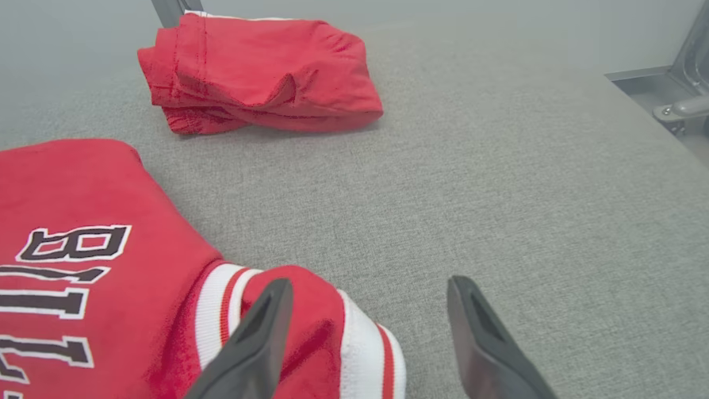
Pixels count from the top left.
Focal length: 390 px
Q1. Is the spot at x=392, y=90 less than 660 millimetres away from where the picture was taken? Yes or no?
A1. Yes.

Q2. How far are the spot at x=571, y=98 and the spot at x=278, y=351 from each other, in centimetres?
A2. 29.4 centimetres.

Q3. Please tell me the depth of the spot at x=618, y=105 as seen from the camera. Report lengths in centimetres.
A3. 28.5 centimetres.

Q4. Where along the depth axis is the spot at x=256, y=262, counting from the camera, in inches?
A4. 8.1 inches.

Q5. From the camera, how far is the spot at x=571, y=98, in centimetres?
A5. 29.2 centimetres.

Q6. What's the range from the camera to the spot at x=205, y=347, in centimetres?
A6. 14.1 centimetres.

